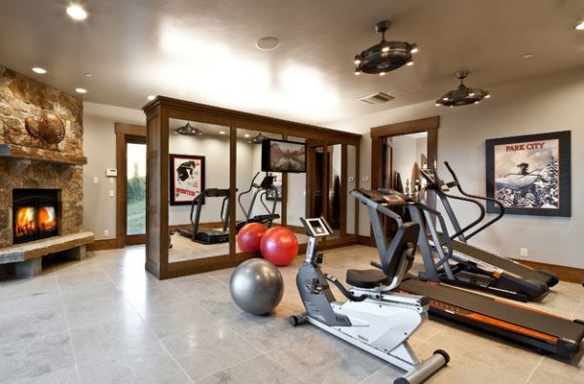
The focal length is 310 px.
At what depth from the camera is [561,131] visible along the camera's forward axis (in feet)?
14.5

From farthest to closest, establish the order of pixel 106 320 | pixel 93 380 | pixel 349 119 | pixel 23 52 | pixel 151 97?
pixel 349 119 > pixel 151 97 > pixel 23 52 > pixel 106 320 > pixel 93 380

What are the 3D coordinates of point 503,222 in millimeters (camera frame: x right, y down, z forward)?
(3399, 484, 4953)

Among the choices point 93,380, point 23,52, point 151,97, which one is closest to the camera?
point 93,380

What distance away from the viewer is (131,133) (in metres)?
6.70

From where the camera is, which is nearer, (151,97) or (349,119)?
(151,97)

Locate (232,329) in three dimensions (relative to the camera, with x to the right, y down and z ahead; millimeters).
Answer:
(-556, 1274, 2863)

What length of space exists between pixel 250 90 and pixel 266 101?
28.7 inches

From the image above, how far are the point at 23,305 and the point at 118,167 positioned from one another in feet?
12.1

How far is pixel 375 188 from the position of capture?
6.83 meters

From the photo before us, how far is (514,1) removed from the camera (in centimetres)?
273

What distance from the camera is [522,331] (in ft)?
8.35

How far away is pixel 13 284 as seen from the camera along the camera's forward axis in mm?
4094

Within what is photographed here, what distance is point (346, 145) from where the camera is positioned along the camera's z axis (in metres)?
6.94

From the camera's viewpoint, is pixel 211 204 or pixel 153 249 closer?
pixel 153 249

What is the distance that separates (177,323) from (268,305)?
88cm

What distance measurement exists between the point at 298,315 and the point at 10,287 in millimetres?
3827

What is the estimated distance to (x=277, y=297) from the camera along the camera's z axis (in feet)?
10.2

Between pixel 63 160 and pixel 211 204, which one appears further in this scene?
pixel 211 204

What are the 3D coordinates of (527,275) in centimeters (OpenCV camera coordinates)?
(291, 104, 382)

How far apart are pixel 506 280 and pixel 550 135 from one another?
2.35 meters

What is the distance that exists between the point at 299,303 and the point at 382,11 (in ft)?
10.2

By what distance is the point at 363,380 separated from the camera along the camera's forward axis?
211 cm
